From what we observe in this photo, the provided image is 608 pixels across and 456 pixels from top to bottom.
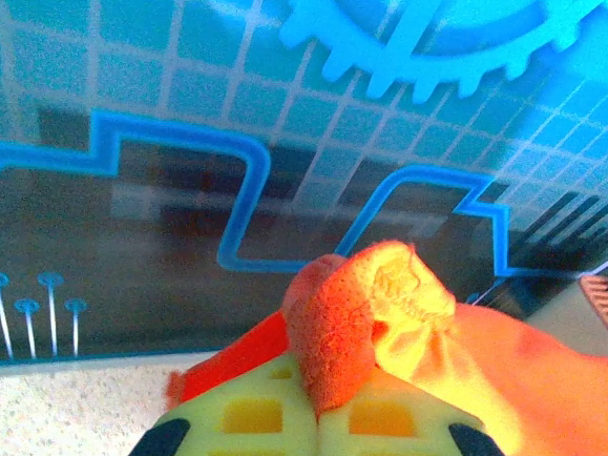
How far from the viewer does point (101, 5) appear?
0.197 m

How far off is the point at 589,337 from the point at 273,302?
380mm

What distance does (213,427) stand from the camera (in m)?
0.062

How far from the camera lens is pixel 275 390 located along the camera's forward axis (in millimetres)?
73

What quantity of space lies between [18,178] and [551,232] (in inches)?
21.17

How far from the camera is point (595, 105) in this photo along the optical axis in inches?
13.22

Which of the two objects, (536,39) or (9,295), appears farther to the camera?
(9,295)

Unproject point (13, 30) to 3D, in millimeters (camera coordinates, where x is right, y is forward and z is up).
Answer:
(-139, 197, 94)

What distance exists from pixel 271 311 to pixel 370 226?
15.7 cm

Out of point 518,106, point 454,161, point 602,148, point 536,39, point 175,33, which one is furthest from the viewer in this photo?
point 602,148

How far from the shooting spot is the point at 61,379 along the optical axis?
400mm

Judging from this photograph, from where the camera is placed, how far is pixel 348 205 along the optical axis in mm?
357

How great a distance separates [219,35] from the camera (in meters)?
0.221

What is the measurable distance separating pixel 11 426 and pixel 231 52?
0.374 meters

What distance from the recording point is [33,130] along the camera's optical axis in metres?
0.237

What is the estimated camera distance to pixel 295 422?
0.063 m

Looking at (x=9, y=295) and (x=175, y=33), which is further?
(x=9, y=295)

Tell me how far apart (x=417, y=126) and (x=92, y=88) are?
0.218 meters

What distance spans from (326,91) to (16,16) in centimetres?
16.6

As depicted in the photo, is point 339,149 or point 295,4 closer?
point 295,4

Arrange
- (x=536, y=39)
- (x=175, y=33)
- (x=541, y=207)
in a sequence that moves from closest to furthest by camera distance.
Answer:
1. (x=175, y=33)
2. (x=536, y=39)
3. (x=541, y=207)

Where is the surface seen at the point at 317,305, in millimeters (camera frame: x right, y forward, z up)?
(3, 77, -14)

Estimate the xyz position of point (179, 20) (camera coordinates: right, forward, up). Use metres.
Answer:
(-0.064, 0.210, 0.107)
